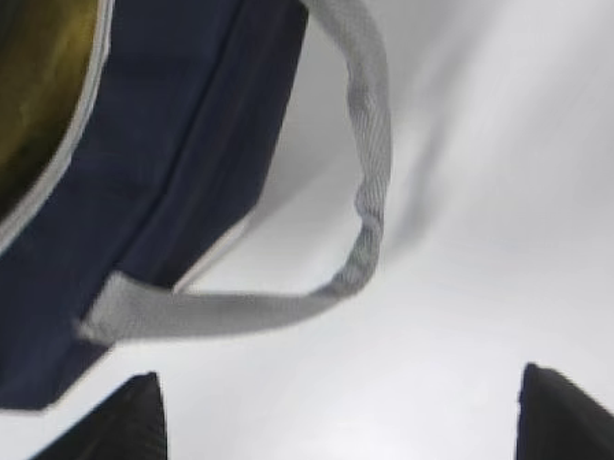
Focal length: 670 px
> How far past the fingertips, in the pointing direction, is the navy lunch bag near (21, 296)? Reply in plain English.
I'd say 6.7 centimetres.
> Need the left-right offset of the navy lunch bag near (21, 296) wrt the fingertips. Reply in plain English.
My estimate is 8.5 centimetres left.
